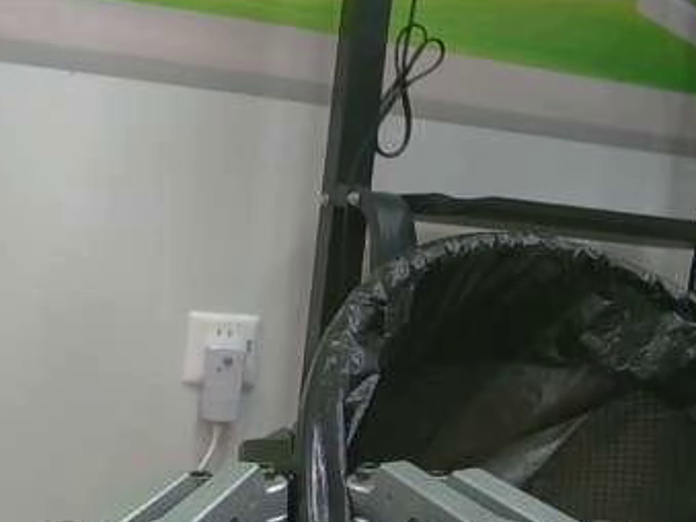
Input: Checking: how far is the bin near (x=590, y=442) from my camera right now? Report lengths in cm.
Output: 28.8
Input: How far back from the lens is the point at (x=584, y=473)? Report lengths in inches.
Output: 11.3
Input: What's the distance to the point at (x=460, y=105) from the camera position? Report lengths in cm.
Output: 102.7
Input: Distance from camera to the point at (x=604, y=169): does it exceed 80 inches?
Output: no
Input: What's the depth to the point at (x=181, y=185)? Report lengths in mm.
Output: 910
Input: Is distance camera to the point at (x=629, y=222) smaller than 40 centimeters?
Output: no
